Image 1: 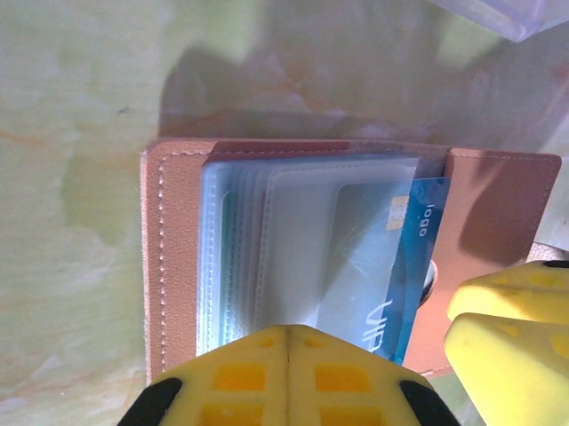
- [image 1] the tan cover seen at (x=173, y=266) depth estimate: 8.3 cm
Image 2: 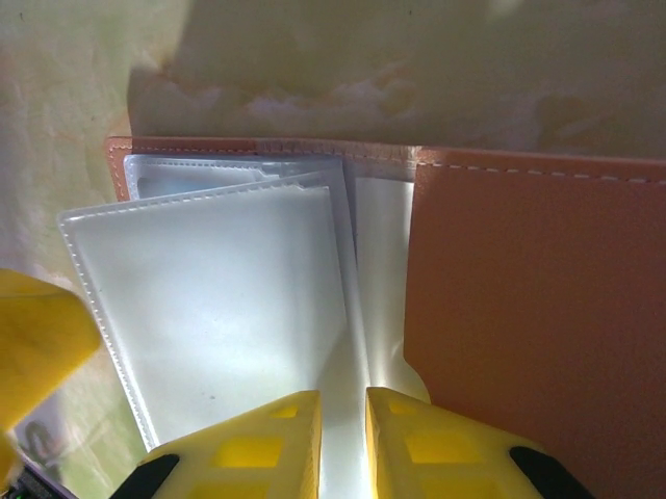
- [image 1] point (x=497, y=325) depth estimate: 9.7 cm
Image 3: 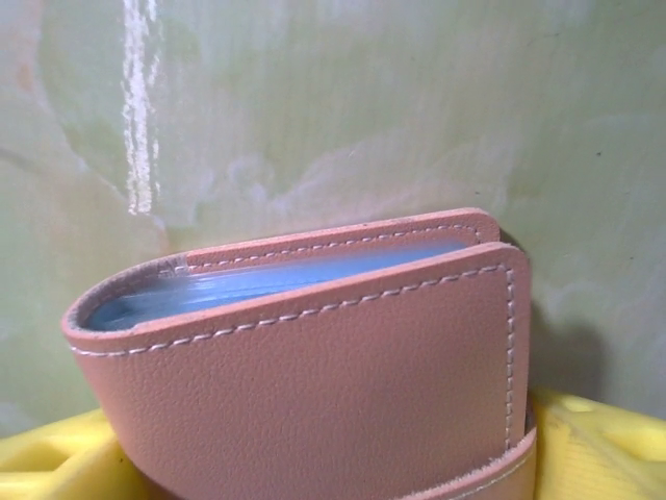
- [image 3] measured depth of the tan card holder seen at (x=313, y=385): 6.0 cm
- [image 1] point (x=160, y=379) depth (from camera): 6.5 cm
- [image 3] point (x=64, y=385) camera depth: 9.1 cm
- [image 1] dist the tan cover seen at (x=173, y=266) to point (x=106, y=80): 4.2 cm
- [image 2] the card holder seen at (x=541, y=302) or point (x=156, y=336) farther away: point (x=156, y=336)
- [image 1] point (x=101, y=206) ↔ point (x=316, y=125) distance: 5.9 cm
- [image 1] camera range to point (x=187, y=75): 7.5 cm
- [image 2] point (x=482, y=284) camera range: 7.2 cm
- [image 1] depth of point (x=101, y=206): 7.4 cm
